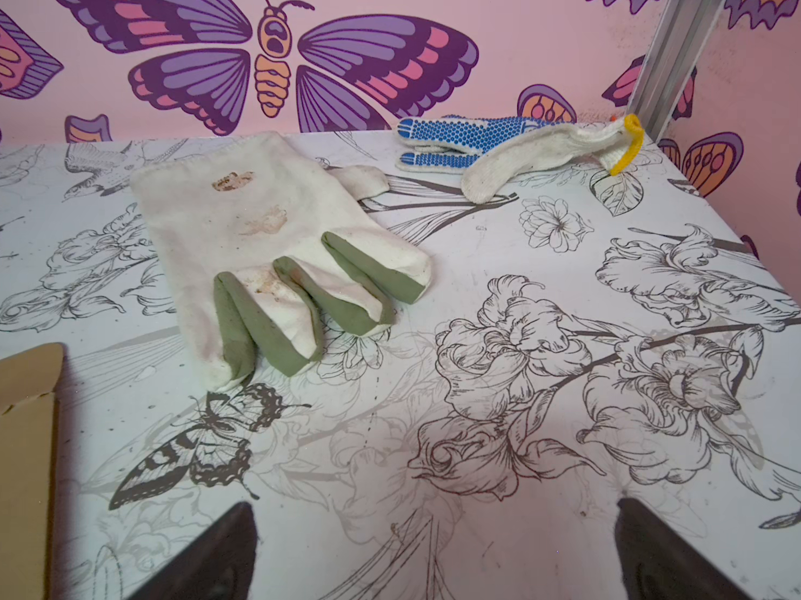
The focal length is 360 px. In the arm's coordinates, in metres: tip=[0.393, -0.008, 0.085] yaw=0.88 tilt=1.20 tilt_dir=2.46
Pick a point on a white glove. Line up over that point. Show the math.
White glove: at (265, 238)
Going straight down, the gripper lands at: (436, 576)
Offset right in the picture ≈ -0.126 m
Offset up in the picture ≈ 0.188 m
Picture right, in the arm's axes = (cos(yaw), sin(yaw)) = (cos(0.88), sin(0.88)) = (0.637, 0.771)
Picture up, in the arm's axes = (-sin(yaw), cos(yaw)) = (-0.771, 0.637)
Move = offset right × picture right + offset up × picture up = -0.126 × (0.637, 0.771) + 0.188 × (-0.771, 0.637) = (-0.225, 0.023) m
New position = tip + move = (0.393, -0.008) + (-0.225, 0.023) = (0.168, 0.015) m
Length of the move = √((-0.225)² + 0.023²) = 0.226 m
Lined up before moving (within 0.02 m)? 0.226 ≥ 0.02, so no
